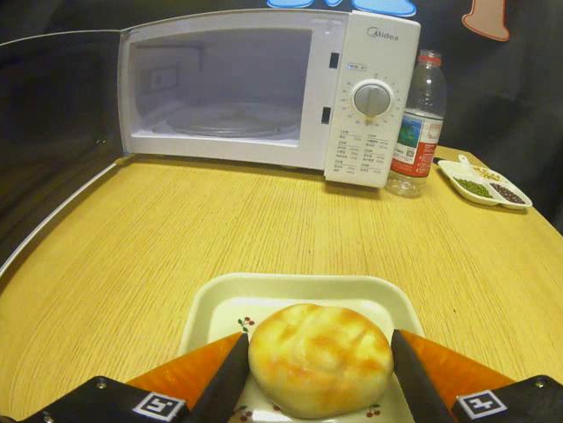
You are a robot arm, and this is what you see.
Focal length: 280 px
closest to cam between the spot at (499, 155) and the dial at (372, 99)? the dial at (372, 99)
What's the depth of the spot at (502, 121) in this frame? 0.538 m
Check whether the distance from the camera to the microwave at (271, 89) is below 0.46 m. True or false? true
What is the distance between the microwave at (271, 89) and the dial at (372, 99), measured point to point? 0.135 m
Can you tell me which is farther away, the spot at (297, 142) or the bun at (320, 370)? the spot at (297, 142)
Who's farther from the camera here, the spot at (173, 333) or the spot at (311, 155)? the spot at (311, 155)
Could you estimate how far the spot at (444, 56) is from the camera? 0.492 m
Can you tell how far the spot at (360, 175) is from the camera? 0.340 m
